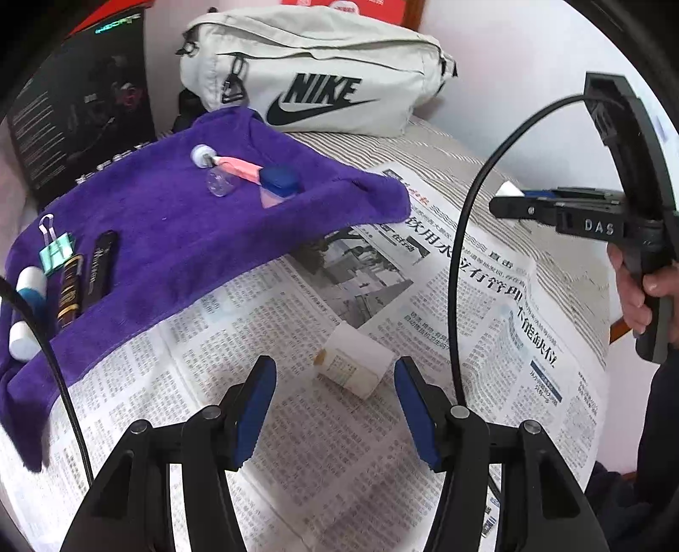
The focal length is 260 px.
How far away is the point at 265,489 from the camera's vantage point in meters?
0.098

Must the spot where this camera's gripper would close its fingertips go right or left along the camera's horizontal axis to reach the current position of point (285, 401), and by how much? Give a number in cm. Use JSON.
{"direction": "left", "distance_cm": 2.6}

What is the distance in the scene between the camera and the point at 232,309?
0.498ft

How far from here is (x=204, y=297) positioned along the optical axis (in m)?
0.153

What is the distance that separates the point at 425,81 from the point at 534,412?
0.402m

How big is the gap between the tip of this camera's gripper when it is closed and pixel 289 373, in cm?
2.6

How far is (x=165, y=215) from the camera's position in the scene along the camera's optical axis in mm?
184

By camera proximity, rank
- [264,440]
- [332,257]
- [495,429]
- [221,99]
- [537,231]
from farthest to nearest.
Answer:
1. [537,231]
2. [221,99]
3. [332,257]
4. [264,440]
5. [495,429]

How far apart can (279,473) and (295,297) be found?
104 millimetres

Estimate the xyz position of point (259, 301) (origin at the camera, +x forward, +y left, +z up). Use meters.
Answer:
(0.158, 0.047, -0.004)

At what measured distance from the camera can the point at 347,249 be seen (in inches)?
7.45

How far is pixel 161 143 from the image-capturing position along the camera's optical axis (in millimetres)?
207

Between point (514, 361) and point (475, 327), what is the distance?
0.044 m

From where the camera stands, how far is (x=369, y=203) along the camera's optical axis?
0.190 m

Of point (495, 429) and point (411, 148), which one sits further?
point (411, 148)

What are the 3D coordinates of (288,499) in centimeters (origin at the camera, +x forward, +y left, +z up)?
(9.6, 2.2, -9.9)

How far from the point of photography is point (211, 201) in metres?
0.198

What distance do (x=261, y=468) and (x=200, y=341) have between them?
0.262 feet

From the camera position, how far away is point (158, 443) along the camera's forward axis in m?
0.060

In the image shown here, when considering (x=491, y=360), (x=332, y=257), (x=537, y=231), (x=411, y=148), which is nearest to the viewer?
(x=491, y=360)

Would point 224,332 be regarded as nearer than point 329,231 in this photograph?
Yes

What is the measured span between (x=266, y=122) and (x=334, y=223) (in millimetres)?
202

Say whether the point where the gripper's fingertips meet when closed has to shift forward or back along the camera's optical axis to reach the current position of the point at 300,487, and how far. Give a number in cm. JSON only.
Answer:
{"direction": "back", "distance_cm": 3.0}

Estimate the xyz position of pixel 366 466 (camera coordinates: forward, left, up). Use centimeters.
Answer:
(10.8, -1.5, -8.5)

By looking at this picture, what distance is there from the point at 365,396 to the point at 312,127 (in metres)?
0.323

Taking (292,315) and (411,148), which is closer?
(292,315)

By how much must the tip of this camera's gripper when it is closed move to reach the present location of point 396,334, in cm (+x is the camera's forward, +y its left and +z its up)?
(2.5, -3.8, 1.1)
